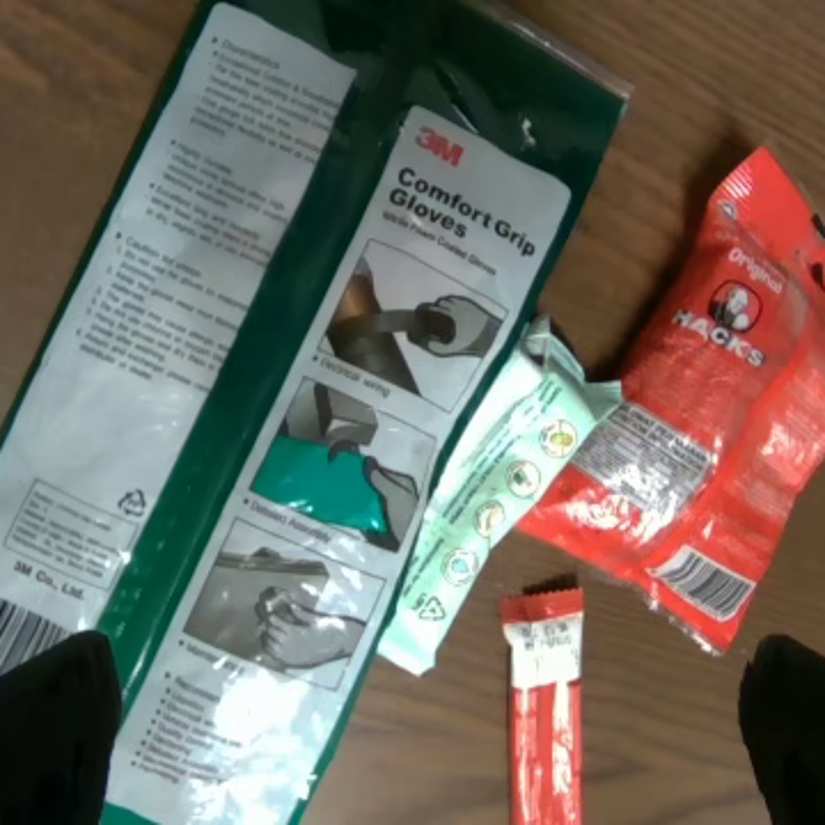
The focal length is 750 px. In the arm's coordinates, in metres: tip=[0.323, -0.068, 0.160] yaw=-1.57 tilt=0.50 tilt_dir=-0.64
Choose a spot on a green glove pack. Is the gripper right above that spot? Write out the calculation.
Green glove pack: pixel (239, 413)
Where the gripper would land: (278, 495)
Offset right in the picture ≈ -0.011 m
Offset up in the picture ≈ 0.025 m
Picture right, in the arm's axes = (cos(yaw), sin(yaw)) = (cos(-1.57), sin(-1.57)) = (0.001, -1.000)
Picture up, in the arm's axes = (-sin(yaw), cos(yaw)) = (1.000, 0.001)
Move = offset right * picture right + offset up * picture up = -0.011 * (0.001, -1.000) + 0.025 * (1.000, 0.001) = (0.025, 0.011) m
Target = tip + move = (0.323, -0.068) + (0.025, 0.011) = (0.348, -0.057) m
Distance to move = sqrt(0.025^2 + 0.011^2) = 0.027 m
Lined up (within 0.02 m)? 0.027 >= 0.02, so no
